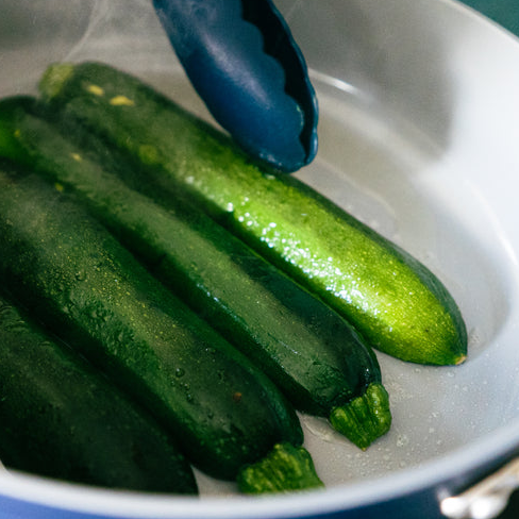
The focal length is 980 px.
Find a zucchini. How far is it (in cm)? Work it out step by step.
Pixel: (266, 213)
Edge pixels: (50, 66), (465, 347)
Size in pixels = sqrt((465 - 50)^2 + (347 - 66)^2) = 501 px
Physical size ≈ 15.6 cm
Distance = focal length * physical size / size in pixels = 980 * 15.6 / 501 = 30.5 cm
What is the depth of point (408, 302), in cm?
28.1
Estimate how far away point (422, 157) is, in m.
0.35
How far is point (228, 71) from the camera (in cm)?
30.6
